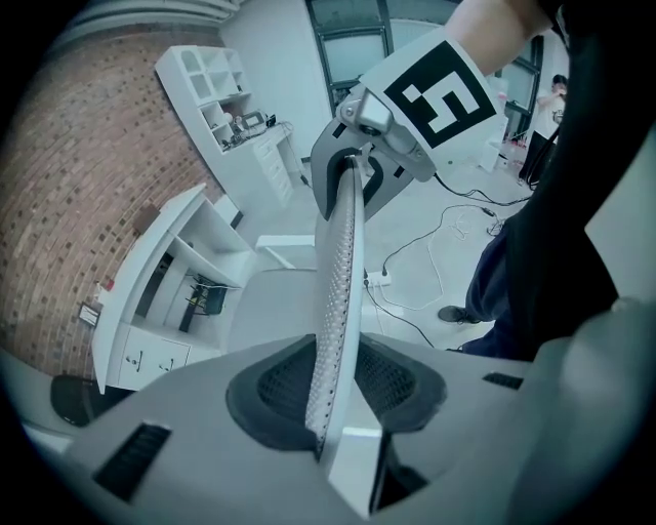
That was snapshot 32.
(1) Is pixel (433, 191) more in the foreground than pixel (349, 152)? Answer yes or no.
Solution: No
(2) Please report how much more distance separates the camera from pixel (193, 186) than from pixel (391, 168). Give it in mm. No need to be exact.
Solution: 942 mm
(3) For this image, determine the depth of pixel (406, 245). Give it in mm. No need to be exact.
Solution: 1052 mm
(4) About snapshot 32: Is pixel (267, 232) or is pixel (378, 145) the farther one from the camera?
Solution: Pixel (267, 232)
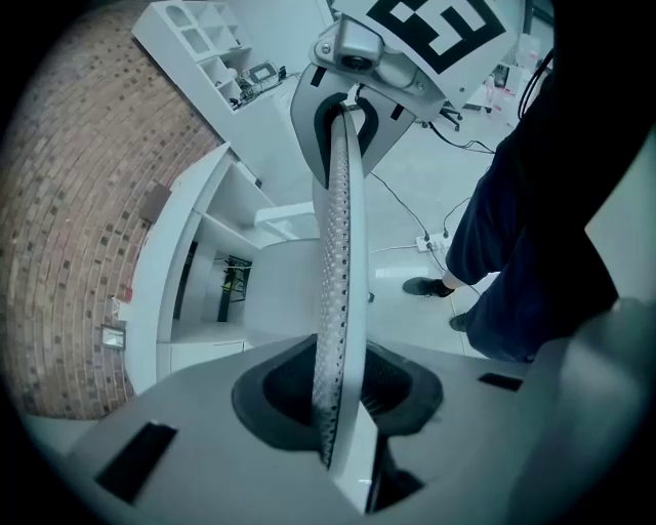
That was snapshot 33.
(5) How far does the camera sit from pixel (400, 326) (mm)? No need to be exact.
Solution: 740 mm
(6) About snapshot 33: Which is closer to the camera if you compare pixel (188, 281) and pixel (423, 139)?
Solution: Pixel (188, 281)
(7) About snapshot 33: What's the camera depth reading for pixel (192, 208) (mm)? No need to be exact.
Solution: 429 mm
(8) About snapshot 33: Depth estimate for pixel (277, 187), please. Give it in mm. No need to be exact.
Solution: 1372 mm
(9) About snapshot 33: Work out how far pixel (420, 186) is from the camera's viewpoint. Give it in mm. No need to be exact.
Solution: 963 mm
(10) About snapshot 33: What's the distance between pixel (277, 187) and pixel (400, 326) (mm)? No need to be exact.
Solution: 1515 mm
